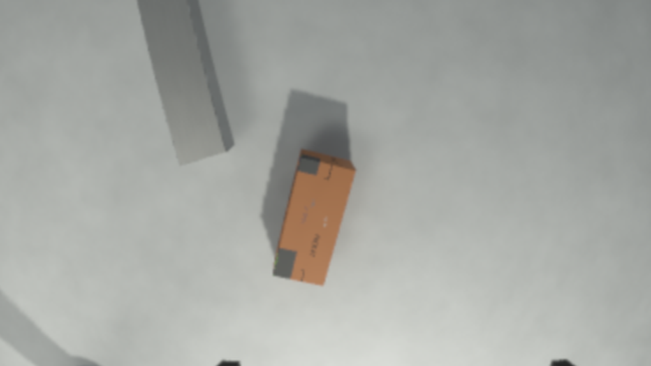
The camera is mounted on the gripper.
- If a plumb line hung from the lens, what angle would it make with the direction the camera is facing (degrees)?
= 14
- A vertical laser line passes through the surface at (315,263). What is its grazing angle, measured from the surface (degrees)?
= 90
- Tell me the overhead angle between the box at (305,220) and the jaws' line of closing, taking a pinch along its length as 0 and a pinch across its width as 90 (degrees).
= 76
